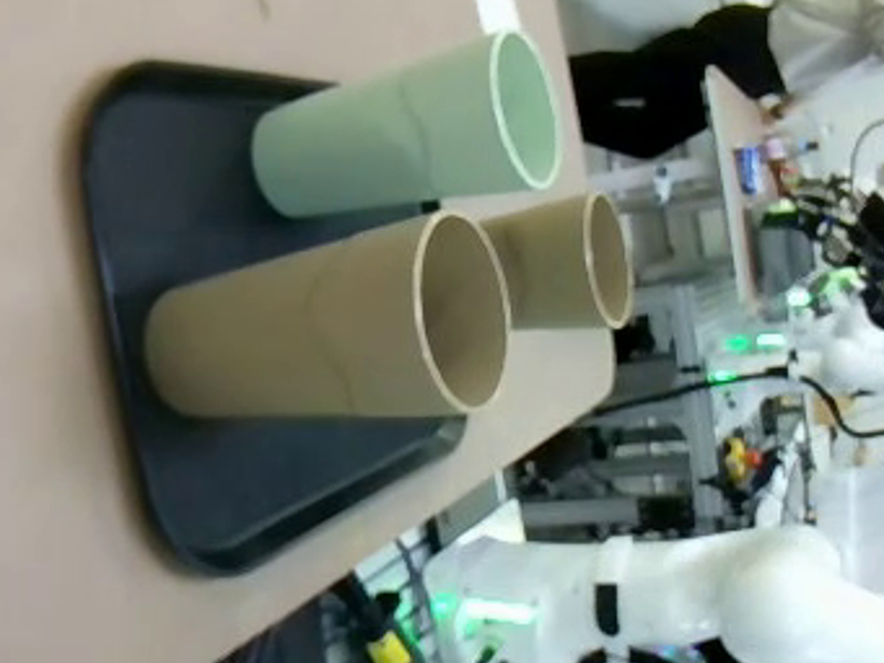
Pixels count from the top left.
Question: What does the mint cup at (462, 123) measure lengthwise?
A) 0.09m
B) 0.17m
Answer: B

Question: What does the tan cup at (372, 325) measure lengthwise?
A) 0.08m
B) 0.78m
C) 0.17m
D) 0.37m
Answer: C

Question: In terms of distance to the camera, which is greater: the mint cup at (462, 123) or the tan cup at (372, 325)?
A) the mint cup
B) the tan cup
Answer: A

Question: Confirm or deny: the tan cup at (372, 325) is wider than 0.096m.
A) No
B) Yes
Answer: A

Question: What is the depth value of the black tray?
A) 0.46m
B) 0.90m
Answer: A

